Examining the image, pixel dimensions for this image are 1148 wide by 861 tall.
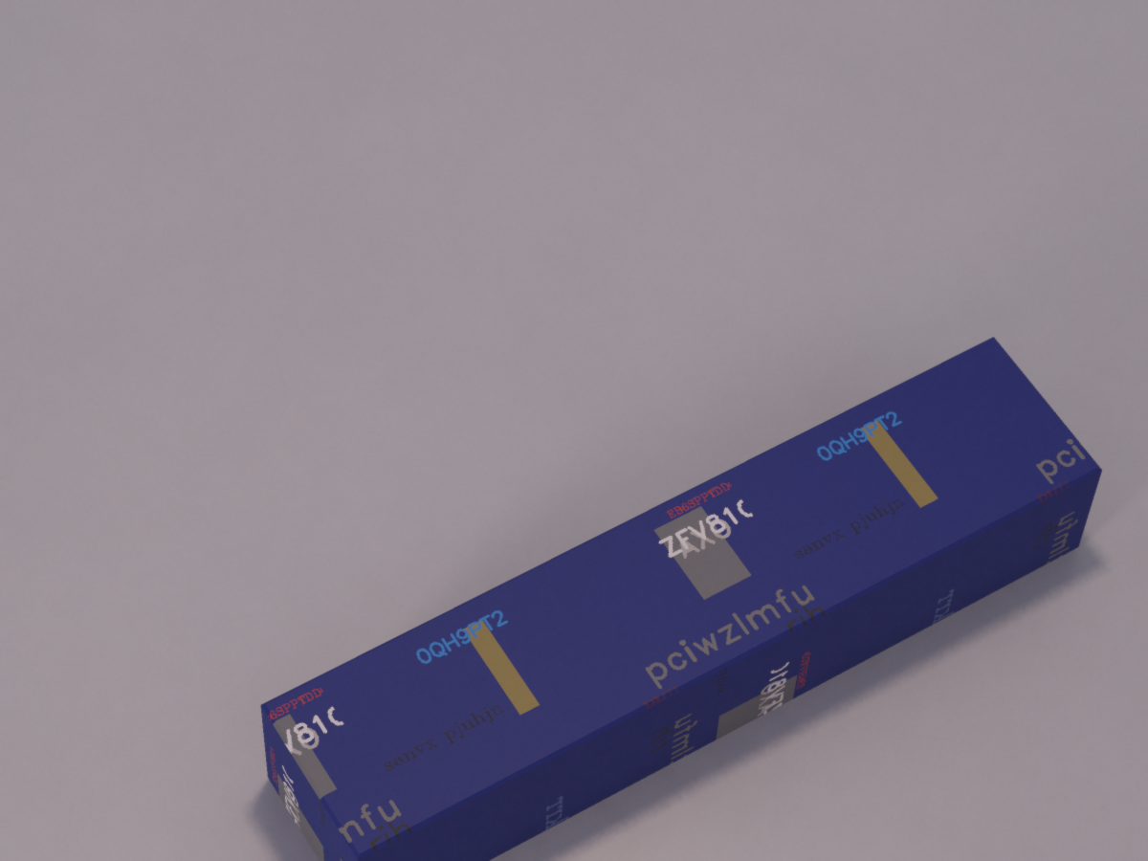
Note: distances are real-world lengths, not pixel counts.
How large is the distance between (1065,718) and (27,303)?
27.0 centimetres

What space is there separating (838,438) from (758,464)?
0.020 m

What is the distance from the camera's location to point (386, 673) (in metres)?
0.712

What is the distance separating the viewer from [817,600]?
72.5 centimetres

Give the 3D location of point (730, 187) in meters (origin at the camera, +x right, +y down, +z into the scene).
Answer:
(0.040, -0.061, 0.832)

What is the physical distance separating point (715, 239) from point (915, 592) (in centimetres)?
12.4

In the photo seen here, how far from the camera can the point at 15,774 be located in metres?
0.735

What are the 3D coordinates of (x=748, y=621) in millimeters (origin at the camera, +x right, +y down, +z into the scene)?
(38, 42, 722)

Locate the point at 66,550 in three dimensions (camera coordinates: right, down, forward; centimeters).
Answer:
(-11.8, 2.8, 76.7)

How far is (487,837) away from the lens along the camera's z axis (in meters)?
0.716

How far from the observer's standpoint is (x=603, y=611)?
0.722m

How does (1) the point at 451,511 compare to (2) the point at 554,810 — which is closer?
(2) the point at 554,810

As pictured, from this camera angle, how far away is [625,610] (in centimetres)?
72.2

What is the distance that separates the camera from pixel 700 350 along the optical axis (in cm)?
80.4

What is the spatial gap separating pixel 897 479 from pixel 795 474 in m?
0.023

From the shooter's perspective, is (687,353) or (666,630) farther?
(687,353)

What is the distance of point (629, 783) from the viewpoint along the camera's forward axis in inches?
28.97

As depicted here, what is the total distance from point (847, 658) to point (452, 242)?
15.2cm

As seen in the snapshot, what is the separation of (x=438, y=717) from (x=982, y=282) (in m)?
0.198

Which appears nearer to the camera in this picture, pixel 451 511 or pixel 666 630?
pixel 666 630

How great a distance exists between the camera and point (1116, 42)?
2.831 ft
